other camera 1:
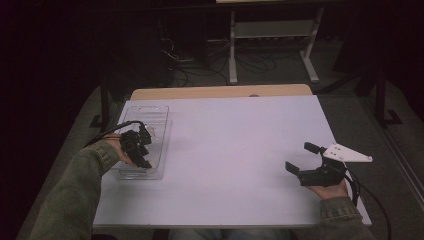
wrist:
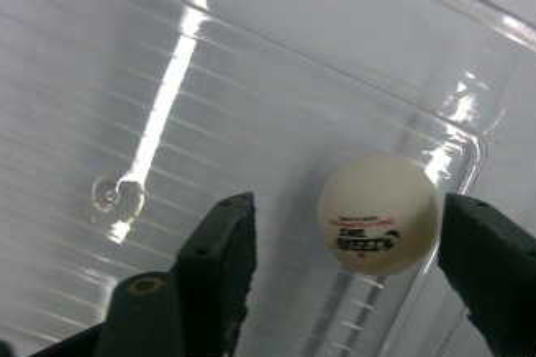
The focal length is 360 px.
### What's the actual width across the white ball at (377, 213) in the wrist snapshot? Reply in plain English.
A gripper closing on the white ball at (377, 213) in the wrist snapshot needs an opening of about 35mm.

